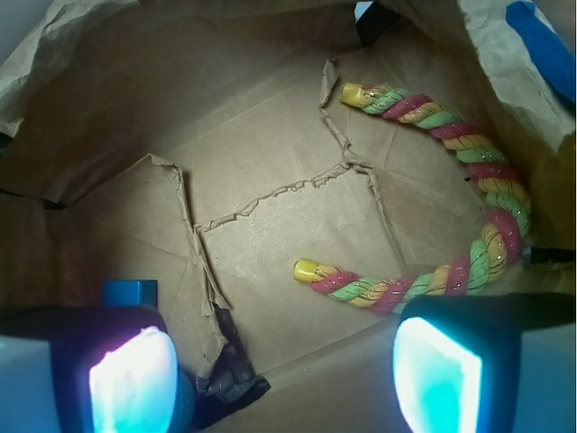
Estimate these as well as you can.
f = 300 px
Is the brown paper bag at [271, 162] less than 0.41 metres away from where the picture was taken? Answer yes or no.
Answer:
yes
Is point [478, 198] less than 0.1 metres away from where the picture was taken? Answer yes or no.
Answer:
no
Is point [50, 170] less than 0.1 metres away from where the picture was taken? Answer yes or no.
Answer:
no
Is point [96, 112] less than 0.1 metres away from where the picture was taken? Answer yes or no.
Answer:
no
